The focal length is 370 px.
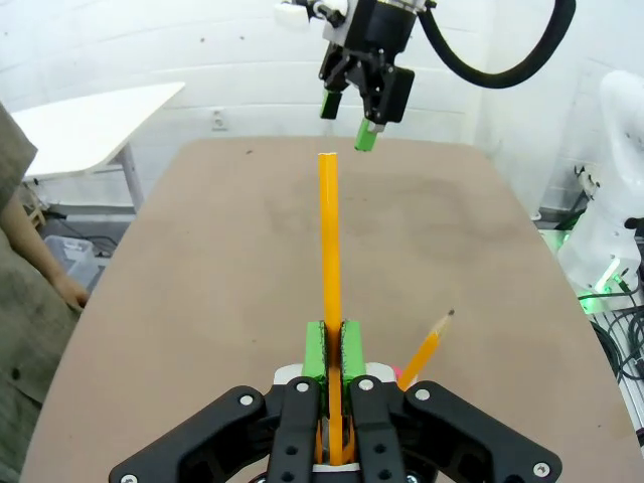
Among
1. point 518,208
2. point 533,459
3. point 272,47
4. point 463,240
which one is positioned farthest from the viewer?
point 272,47

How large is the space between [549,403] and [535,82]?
5.126ft

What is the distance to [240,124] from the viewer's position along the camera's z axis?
152.1 cm

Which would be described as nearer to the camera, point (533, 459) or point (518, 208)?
point (533, 459)

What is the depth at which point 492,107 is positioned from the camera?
1.424 meters

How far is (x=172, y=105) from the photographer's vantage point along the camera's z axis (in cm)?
144.5

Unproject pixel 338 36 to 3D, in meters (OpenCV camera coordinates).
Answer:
(0.017, -0.214, 0.330)

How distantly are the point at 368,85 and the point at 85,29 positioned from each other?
5.146 feet

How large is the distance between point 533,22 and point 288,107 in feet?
3.744

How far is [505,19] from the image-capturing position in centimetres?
115.0

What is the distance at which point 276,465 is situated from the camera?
7.2 cm

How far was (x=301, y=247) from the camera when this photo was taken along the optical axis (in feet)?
1.421

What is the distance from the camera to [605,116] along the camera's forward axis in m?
0.465

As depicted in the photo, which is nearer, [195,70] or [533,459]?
[533,459]

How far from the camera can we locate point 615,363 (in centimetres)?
43.5

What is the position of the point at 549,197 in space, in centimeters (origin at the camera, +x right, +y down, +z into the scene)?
(128.9, -27.7, 176.9)

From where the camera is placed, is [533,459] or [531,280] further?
[531,280]

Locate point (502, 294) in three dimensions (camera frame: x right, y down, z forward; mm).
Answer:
(209, 55, 384)

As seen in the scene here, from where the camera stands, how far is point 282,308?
363mm

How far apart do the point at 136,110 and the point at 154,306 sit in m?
0.695

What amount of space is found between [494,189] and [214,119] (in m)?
1.298

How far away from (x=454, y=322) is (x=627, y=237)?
0.439 meters

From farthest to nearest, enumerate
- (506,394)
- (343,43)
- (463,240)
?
1. (463,240)
2. (343,43)
3. (506,394)
